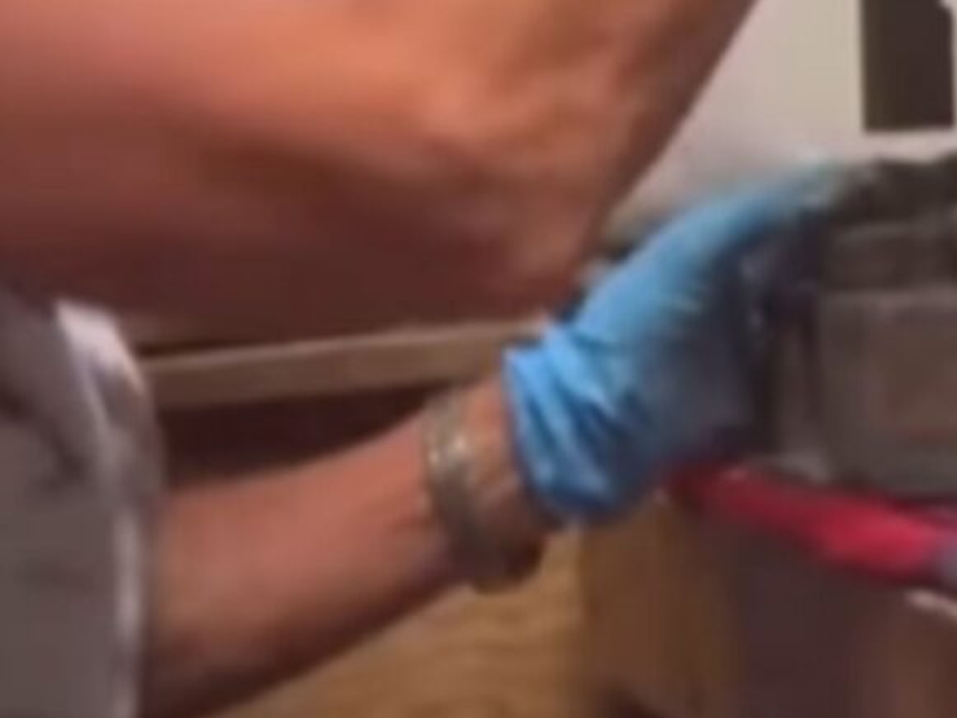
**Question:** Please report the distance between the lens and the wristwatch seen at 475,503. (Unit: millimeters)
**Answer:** 2220

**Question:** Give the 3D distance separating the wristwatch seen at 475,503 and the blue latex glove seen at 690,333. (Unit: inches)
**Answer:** 4.3

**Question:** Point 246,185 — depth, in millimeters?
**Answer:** 1841

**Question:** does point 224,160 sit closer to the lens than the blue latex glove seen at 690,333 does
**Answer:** Yes

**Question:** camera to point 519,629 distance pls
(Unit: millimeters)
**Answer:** 2434

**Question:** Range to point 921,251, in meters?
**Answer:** 2.098

